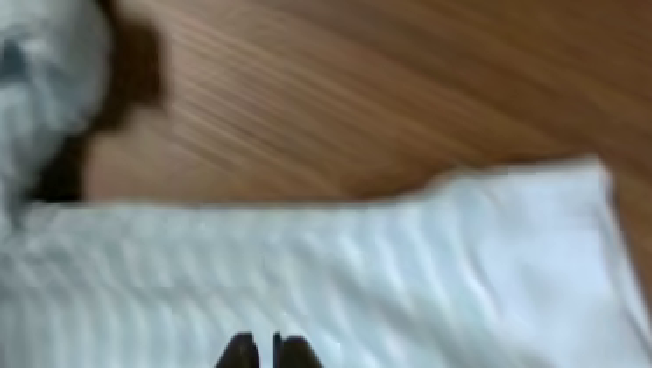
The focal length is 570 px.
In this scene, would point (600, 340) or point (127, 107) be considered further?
point (127, 107)

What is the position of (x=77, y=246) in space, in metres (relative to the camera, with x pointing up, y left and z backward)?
(-0.021, 0.084, -0.187)

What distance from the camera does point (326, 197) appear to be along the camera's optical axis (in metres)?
0.175

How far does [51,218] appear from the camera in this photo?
0.190 meters

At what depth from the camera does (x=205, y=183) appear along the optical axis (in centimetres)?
18.2

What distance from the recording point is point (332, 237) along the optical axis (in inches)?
6.77

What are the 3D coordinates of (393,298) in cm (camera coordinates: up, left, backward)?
(-3.3, -1.9, -16.9)

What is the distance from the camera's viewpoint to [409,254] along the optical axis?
0.551ft

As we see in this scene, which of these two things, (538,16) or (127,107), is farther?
(127,107)

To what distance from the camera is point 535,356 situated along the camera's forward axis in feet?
0.532

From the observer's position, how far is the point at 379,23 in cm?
17.4

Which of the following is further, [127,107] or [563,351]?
[127,107]

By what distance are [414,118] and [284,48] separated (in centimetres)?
4.7

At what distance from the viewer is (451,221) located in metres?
0.166

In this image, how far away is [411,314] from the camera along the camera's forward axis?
0.550ft

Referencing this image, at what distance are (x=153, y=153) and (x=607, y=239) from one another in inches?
5.41

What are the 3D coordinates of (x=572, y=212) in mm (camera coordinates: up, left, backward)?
(-8, -66, -160)

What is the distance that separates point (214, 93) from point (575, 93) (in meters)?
0.108

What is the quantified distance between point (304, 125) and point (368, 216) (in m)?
0.035

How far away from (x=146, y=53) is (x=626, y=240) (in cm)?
15.7

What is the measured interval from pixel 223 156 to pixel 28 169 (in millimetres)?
73
